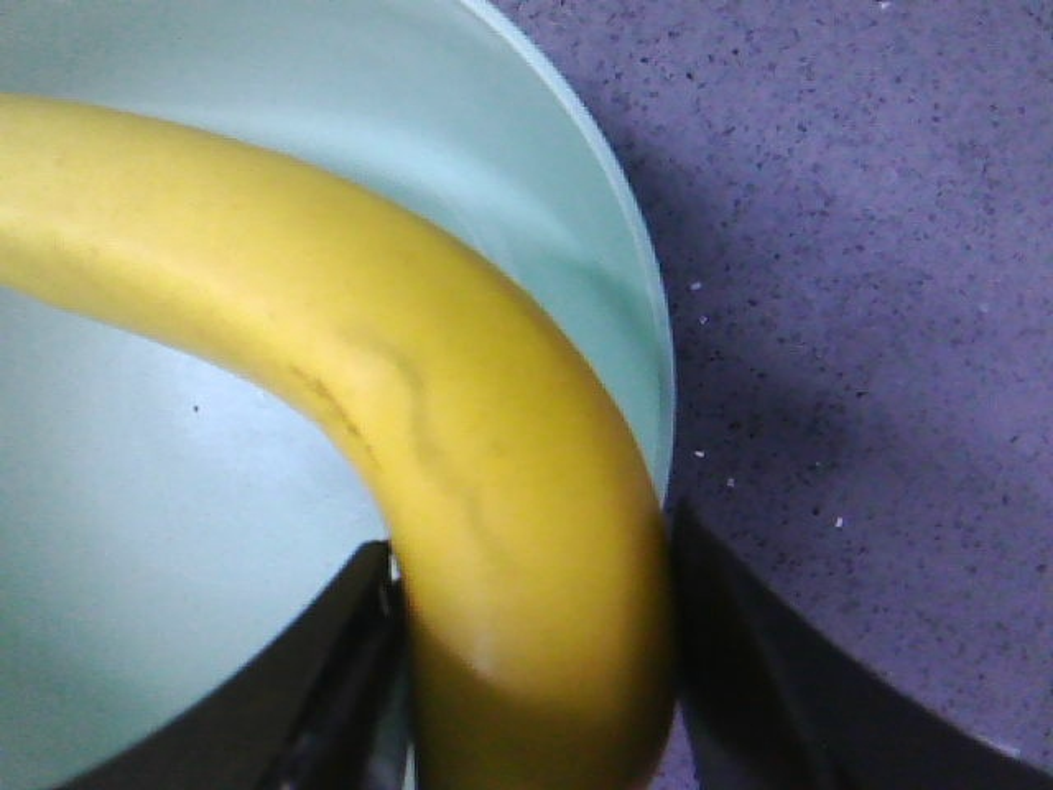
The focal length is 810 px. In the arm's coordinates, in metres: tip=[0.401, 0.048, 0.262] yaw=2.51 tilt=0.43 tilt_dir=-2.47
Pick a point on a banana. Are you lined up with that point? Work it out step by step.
Banana: pixel (203, 242)
Going straight down, the gripper lands at: (542, 598)
Gap right in the image ≈ -0.042 m
Gap up in the image ≈ 0.047 m
Image right, in the arm's axes = (cos(yaw), sin(yaw)) = (cos(2.51), sin(2.51)) = (-0.807, 0.590)
Image up, in the arm's axes = (-sin(yaw), cos(yaw)) = (-0.590, -0.807)
Move = gap right * image right + gap up * image up = -0.042 * (-0.807, 0.590) + 0.047 * (-0.590, -0.807) = (0.006, -0.063) m
Target = tip + move = (0.401, 0.048) + (0.006, -0.063) = (0.407, -0.015) m
Distance to move = sqrt(0.006^2 + (-0.063)^2) = 0.063 m
Lined up (within 0.02 m)? 0.063 >= 0.02, so no
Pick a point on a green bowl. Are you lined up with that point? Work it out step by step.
Green bowl: pixel (181, 511)
Going straight down, the gripper lands at: (542, 598)
Gap right in the image ≈ -0.090 m
Gap up in the image ≈ 0.001 m
Image right, in the arm's axes = (cos(yaw), sin(yaw)) = (cos(2.51), sin(2.51)) = (-0.807, 0.590)
Image up, in the arm's axes = (-sin(yaw), cos(yaw)) = (-0.590, -0.807)
Move = gap right * image right + gap up * image up = -0.090 * (-0.807, 0.590) + 0.001 * (-0.590, -0.807) = (0.072, -0.054) m
Target = tip + move = (0.401, 0.048) + (0.072, -0.054) = (0.473, -0.006) m
Distance to move = sqrt(0.072^2 + (-0.054)^2) = 0.090 m
Lined up (within 0.02 m)? 0.090 >= 0.02, so no
